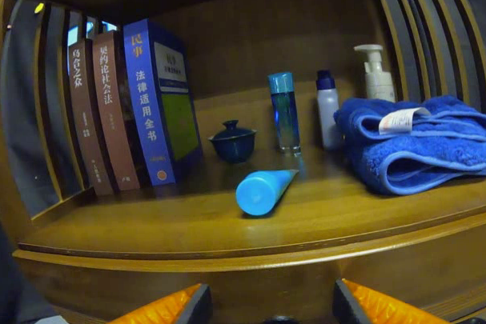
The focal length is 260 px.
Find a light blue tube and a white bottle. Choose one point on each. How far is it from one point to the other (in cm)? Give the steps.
Light blue tube: at (262, 187), depth ≈ 19.0 cm
White bottle: at (376, 78), depth ≈ 35.8 cm
Difference across the image ≈ 25.5 cm
Depth difference = 35.8 − 19.0 = 16.8 cm
Total distance = √(difference across the image² + depth difference²) = √(25.5² + 16.8²) = 30.5 cm
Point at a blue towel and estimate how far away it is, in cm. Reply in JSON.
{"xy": [454, 119], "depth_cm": 19.9}
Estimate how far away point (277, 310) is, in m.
0.140
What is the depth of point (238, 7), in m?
0.406
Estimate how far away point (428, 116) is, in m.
0.204
